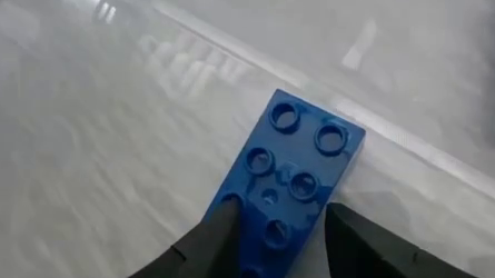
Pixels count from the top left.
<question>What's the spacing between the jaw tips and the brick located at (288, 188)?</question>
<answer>Something like 0.9 cm.</answer>
